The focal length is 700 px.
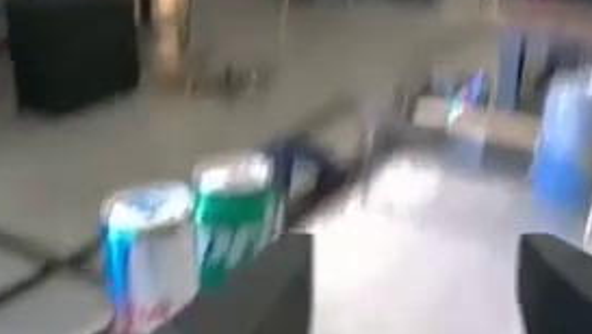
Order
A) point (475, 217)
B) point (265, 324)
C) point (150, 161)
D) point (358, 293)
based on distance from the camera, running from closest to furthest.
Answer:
point (265, 324)
point (358, 293)
point (475, 217)
point (150, 161)

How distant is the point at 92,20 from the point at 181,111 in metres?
0.663

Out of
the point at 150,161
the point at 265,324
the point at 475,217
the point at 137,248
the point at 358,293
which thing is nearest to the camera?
the point at 265,324

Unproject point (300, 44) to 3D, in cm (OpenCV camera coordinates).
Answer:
(4.1, -88.1, 505.1)

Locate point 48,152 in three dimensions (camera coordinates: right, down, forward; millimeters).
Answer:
(-1131, -68, 3364)

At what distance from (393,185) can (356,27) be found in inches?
182.17

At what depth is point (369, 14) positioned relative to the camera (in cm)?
539.0

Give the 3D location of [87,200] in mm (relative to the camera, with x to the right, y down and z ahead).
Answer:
(-825, 133, 2910)

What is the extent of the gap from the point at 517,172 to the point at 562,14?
1.267 metres

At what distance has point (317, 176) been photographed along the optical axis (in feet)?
2.447

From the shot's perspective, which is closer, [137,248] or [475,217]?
[137,248]

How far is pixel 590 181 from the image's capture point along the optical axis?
1.993 feet

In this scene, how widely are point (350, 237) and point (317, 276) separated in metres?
0.072

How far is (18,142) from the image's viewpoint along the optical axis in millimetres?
3512

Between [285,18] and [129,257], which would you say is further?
[285,18]

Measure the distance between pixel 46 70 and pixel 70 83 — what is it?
0.136 m

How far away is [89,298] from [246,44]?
122.38 inches

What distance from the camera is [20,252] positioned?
2.517 metres

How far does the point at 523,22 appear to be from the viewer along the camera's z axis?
1850 mm

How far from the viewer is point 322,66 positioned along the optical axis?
4712 mm

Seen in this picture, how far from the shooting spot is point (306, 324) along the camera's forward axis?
3.75 inches

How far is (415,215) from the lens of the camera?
27.22 inches

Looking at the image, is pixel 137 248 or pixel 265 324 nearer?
pixel 265 324
